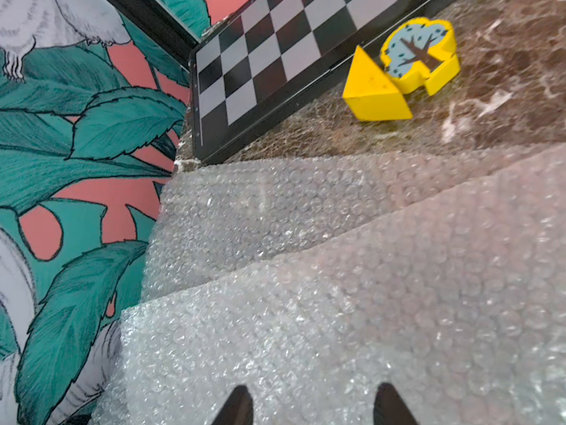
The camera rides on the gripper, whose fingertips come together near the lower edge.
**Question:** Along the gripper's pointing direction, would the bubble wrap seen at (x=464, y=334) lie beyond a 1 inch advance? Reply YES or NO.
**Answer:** YES

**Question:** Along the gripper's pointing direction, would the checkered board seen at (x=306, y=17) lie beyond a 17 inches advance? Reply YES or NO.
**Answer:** NO

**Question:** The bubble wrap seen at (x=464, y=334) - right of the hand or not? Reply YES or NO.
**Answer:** YES

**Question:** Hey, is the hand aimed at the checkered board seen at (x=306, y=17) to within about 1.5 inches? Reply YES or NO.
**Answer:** NO

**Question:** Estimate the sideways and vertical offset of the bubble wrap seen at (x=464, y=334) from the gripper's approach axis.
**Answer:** 3.0 inches right and 1.6 inches down

